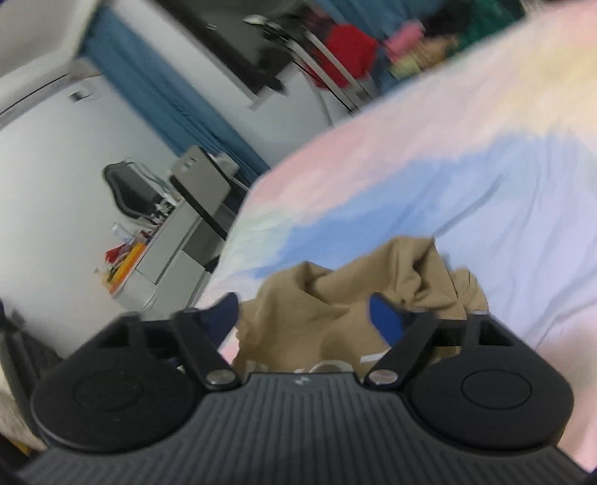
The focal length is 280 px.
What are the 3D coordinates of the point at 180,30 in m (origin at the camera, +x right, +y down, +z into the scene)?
(-0.833, -1.371, 1.370)

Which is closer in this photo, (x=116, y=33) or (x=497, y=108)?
(x=497, y=108)

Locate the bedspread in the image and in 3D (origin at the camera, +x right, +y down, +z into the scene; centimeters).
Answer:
[485,179], at (18.4, -5.3, 23.2)

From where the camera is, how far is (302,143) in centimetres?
180.7

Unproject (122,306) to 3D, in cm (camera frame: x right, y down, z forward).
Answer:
(-95.3, 39.4, 119.5)

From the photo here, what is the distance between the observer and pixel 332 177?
0.49 metres

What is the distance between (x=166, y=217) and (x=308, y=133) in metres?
1.03

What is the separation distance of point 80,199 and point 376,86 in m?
1.75

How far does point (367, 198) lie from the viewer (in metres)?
0.37

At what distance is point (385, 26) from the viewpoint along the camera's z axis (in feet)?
3.57

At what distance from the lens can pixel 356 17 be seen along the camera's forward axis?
3.608 feet

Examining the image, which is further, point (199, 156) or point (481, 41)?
point (199, 156)

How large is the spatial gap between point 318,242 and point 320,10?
1.57m

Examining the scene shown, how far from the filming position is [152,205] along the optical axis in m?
1.60

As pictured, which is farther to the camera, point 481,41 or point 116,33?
point 116,33

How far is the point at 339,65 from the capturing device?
1088 millimetres

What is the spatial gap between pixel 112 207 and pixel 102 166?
0.31m

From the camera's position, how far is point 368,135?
0.49 m
